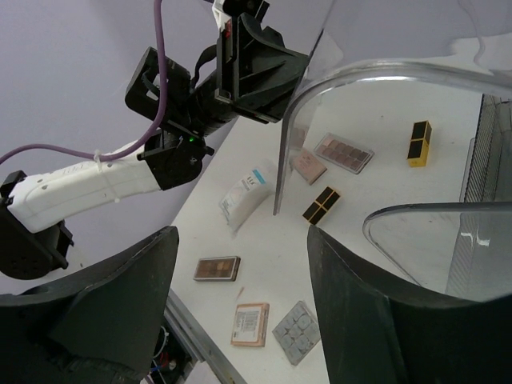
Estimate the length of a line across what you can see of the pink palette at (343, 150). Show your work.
Actual size: about 5.7 cm
Edge pixels: (337, 165), (349, 140)
Apparent size = sqrt((349 - 337)^2 + (165 - 140)^2) = 28 px
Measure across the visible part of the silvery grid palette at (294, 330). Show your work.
Actual size: about 6.7 cm
Edge pixels: (282, 319), (313, 347)
Apparent size = sqrt((313 - 282)^2 + (347 - 319)^2) = 42 px
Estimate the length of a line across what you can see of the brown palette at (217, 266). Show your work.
Actual size: about 5.3 cm
Edge pixels: (217, 258), (217, 281)
Apparent size = 281 - 258 = 23 px
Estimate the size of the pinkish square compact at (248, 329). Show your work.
Actual size: about 7.0 cm
Edge pixels: (247, 345), (252, 303)
Apparent size = sqrt((252 - 247)^2 + (345 - 303)^2) = 42 px
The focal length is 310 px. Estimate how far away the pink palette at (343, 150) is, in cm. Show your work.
Distance = focal length * actual size / apparent size = 310 * 5.7 / 28 = 63.1 cm
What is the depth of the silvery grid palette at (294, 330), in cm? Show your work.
Distance = focal length * actual size / apparent size = 310 * 6.7 / 42 = 49.5 cm
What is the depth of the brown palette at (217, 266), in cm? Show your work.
Distance = focal length * actual size / apparent size = 310 * 5.3 / 23 = 71.4 cm
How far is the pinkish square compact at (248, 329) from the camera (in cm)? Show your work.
Distance = focal length * actual size / apparent size = 310 * 7.0 / 42 = 51.7 cm
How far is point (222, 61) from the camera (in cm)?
31.1
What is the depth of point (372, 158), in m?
0.563
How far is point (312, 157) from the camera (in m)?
0.658
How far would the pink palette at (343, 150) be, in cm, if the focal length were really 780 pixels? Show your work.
Distance = focal length * actual size / apparent size = 780 * 5.7 / 28 = 158.8 cm
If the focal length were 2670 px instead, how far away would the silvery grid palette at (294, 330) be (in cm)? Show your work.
Distance = focal length * actual size / apparent size = 2670 * 6.7 / 42 = 425.9 cm
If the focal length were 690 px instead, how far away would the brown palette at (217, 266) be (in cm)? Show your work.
Distance = focal length * actual size / apparent size = 690 * 5.3 / 23 = 159.0 cm
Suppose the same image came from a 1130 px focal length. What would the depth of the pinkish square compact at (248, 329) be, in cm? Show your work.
Distance = focal length * actual size / apparent size = 1130 * 7.0 / 42 = 188.3 cm
